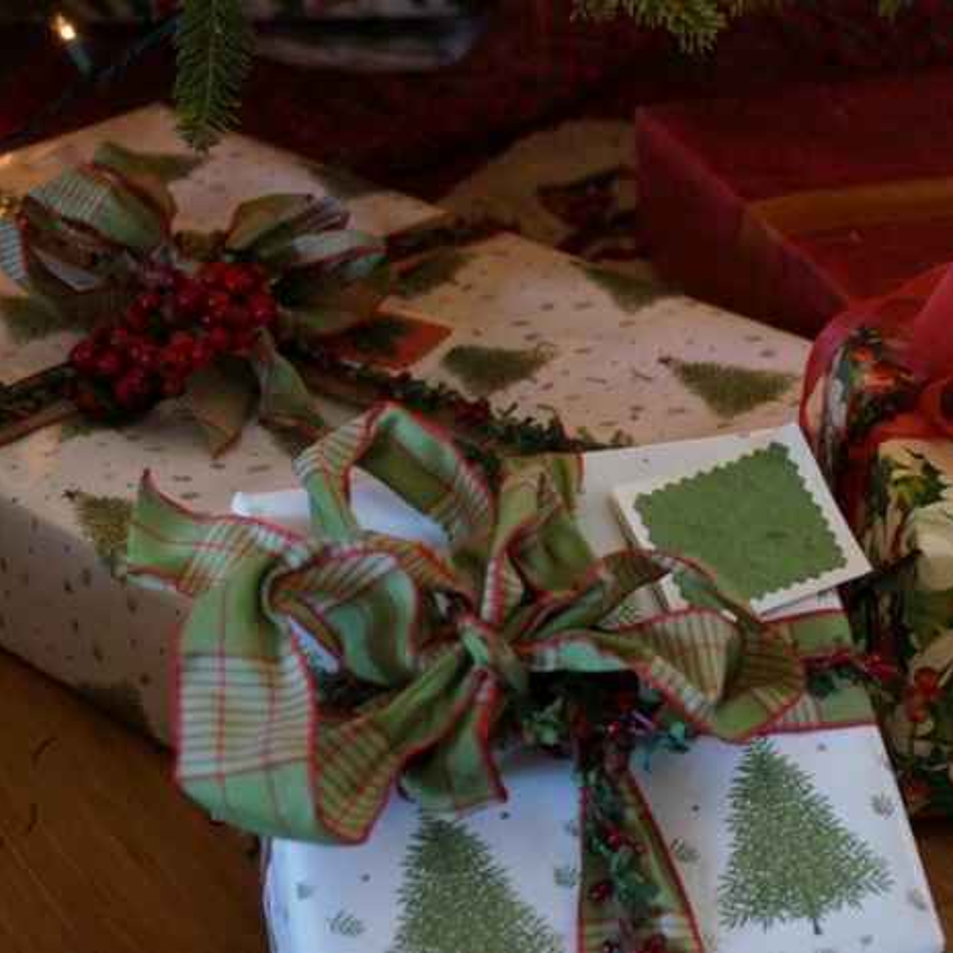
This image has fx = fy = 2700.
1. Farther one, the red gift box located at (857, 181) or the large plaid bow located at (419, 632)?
The red gift box
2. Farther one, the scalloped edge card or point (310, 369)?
Point (310, 369)
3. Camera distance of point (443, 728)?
33.1in
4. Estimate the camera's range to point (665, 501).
37.6in
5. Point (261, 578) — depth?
33.0in
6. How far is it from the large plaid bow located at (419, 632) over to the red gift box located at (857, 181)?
18.3in
